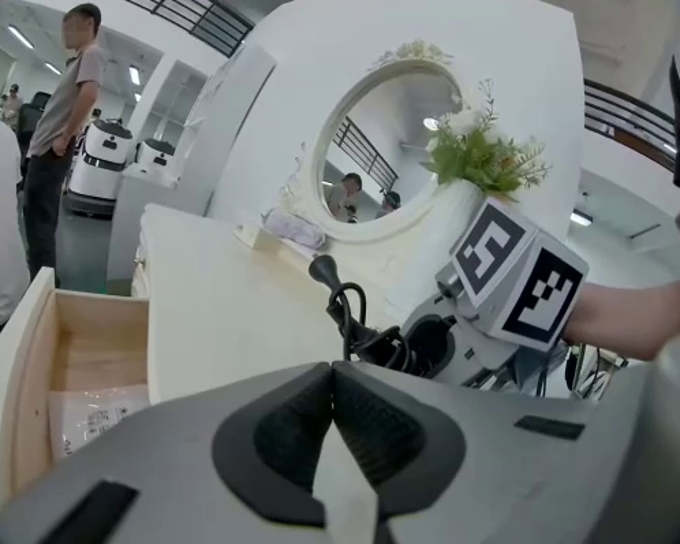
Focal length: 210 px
Q1. I'm wondering how far the white dressing table at pixel (213, 306) is from point (220, 185). Tell me briefly.
A1. Close to 126.2cm.

Q2. Tell me the distance from the viewpoint to the white dressing table at pixel (213, 306). Tell me briefly.
A2. 27.4cm or so.

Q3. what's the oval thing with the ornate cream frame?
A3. It's a mirror.

Q4. Tell me the distance from the camera to point (182, 319). Tell me briefly.
A4. 21.8cm.

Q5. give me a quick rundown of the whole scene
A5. A gripper is over a cream dressing table with an oval mirror, white flowers with greenery, and an open drawer holding a clear plastic packet. A second handheld gripper with black and white markers is on the right, with someone's arm behind it. A man in a grey shirt stands at the left in a big indoor space, with white and black machines behind him.

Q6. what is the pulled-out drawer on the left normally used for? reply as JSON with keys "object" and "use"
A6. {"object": "drawer", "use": "storing small items"}

